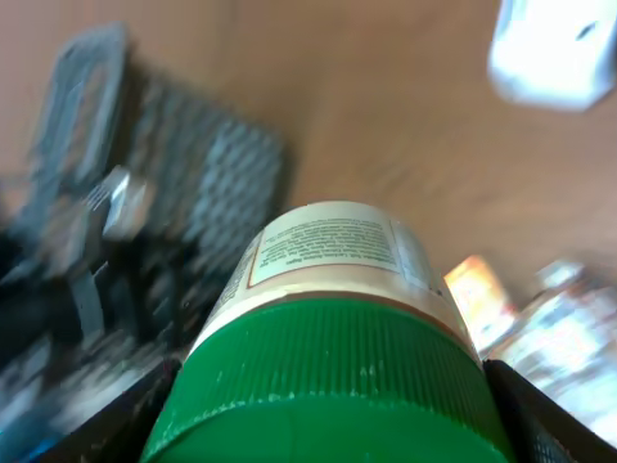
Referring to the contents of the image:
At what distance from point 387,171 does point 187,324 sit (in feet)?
0.96

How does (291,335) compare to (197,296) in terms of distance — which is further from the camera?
(197,296)

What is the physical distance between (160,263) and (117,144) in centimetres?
13.5

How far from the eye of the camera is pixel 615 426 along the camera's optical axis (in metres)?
0.27

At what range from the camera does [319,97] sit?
2.058ft

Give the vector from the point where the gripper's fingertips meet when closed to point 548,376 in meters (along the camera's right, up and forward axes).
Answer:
(0.179, -0.079, 0.215)

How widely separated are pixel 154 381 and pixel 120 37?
1.505 ft

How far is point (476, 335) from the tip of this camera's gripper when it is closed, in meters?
0.31

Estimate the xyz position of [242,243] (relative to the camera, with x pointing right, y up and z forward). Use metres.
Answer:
(-0.091, -0.017, 0.593)

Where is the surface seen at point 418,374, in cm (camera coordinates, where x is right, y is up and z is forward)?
(1.7, -2.3, 6.5)

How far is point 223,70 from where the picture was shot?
0.86 metres

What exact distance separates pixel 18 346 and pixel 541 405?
13.58 inches

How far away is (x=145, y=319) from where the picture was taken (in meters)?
0.33

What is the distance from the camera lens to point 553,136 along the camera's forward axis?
0.37 meters

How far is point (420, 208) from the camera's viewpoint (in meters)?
0.46

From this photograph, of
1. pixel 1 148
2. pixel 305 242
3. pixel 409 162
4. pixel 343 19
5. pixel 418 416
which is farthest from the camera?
pixel 1 148

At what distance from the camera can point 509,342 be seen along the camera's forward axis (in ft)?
1.13

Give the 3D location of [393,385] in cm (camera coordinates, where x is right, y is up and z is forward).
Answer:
(1.3, -2.3, 6.2)

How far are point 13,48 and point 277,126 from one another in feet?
1.53

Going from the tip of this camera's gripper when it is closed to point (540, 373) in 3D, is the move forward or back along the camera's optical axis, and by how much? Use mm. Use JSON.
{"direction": "forward", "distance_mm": 221}

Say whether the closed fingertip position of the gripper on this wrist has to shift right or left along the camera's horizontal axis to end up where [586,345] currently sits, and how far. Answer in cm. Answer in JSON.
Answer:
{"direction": "right", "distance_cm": 20.4}

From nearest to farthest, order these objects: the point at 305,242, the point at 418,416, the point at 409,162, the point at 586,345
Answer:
1. the point at 418,416
2. the point at 305,242
3. the point at 586,345
4. the point at 409,162

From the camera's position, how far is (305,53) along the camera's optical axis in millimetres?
672

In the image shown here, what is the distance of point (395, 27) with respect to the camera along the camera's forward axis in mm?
543

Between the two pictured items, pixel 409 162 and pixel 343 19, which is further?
pixel 343 19

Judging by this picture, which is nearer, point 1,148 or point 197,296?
point 197,296

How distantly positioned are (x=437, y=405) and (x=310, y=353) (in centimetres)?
2.1
